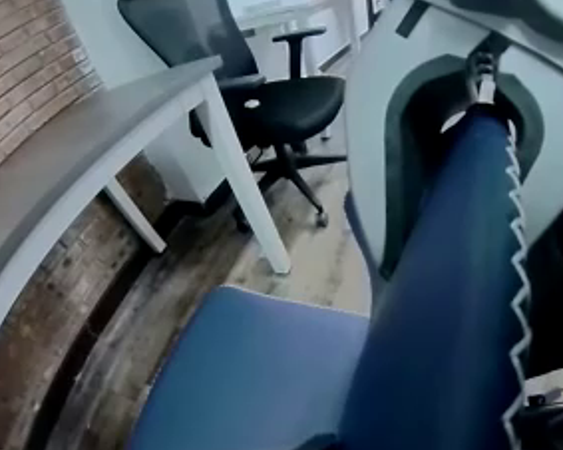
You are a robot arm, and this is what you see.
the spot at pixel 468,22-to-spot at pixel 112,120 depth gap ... 472 mm.
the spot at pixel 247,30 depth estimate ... 1625 mm.
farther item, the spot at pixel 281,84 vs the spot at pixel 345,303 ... The spot at pixel 281,84.
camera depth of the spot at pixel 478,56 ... 95 mm.
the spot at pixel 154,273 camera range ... 1386 mm.
